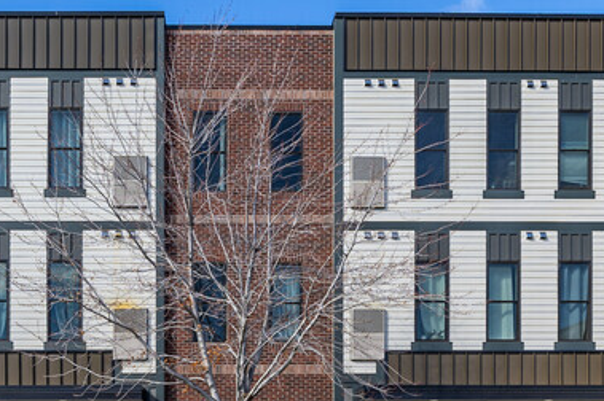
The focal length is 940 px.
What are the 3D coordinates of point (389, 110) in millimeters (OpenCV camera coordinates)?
(1932, -1977, 21432)

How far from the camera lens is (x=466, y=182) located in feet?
70.3

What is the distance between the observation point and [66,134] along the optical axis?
20.8 metres

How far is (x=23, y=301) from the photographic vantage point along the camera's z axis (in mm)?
20090

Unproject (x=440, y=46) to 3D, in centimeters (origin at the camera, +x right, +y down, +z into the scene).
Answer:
(308, -340, 2176)

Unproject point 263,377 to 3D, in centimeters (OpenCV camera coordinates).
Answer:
(-68, 317, 1647)

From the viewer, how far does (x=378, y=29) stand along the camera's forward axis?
21.7 m

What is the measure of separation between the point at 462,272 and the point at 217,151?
6100mm

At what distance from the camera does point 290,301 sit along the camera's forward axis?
59.6 feet

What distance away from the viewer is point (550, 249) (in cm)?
2132

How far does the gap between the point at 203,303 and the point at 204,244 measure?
1.29 metres

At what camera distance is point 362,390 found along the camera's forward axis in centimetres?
2022

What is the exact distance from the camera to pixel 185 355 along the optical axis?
20.3 m

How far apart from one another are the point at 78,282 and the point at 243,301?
505 cm

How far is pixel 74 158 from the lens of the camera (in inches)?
814

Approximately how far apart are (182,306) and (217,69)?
5.56 m

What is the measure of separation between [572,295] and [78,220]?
1111cm

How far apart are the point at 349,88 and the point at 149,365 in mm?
7594
